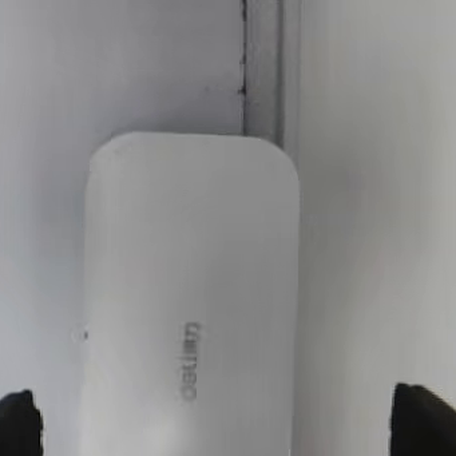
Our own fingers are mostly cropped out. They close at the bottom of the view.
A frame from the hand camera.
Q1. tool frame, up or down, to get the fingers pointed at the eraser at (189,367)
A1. down

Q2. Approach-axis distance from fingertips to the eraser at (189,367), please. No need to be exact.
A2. roughly 7 cm

